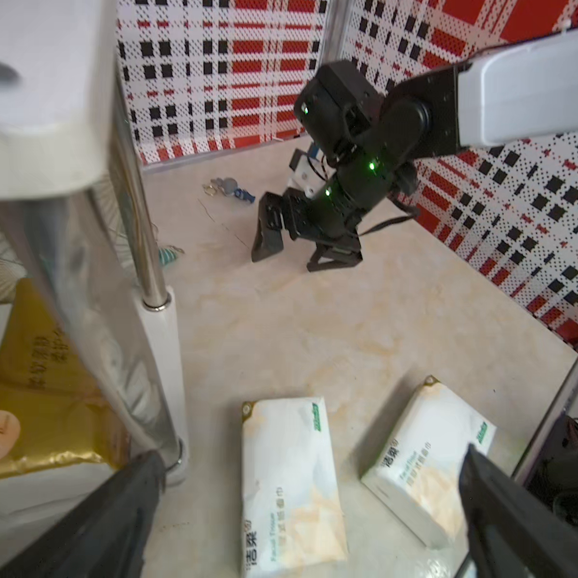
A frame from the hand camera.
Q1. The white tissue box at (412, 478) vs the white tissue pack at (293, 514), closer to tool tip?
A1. the white tissue pack

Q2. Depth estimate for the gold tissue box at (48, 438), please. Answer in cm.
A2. 20.5cm

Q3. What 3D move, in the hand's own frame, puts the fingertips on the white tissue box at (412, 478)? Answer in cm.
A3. right: 10.2cm / down: 20.9cm / forward: 13.8cm

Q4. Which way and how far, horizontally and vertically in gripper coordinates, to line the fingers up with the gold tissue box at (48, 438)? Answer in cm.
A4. left: 16.3cm / down: 8.5cm

